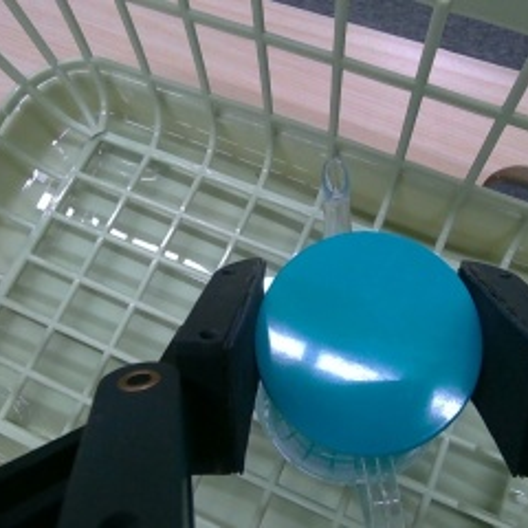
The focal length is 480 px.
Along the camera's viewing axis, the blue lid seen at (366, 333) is 8 cm out.
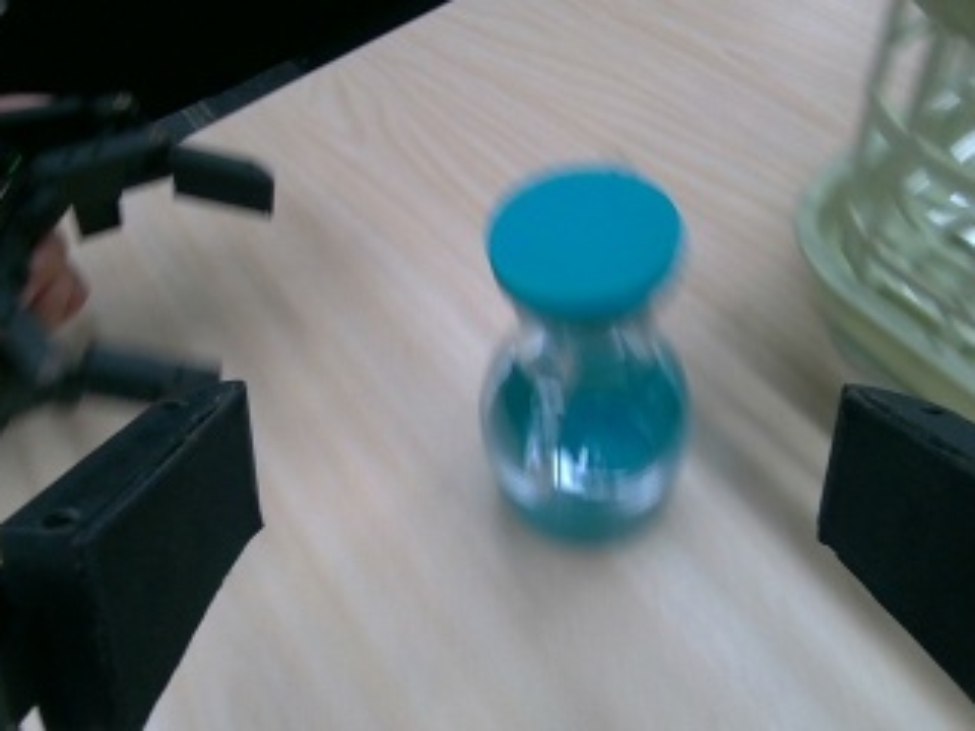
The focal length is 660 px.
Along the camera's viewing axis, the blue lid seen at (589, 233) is 14 cm out.
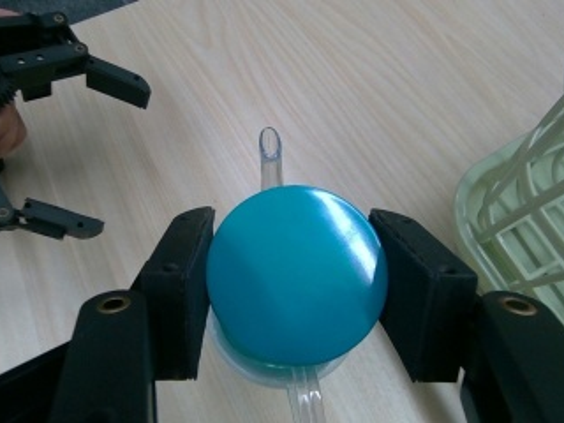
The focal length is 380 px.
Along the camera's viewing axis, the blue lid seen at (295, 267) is 8 cm out.
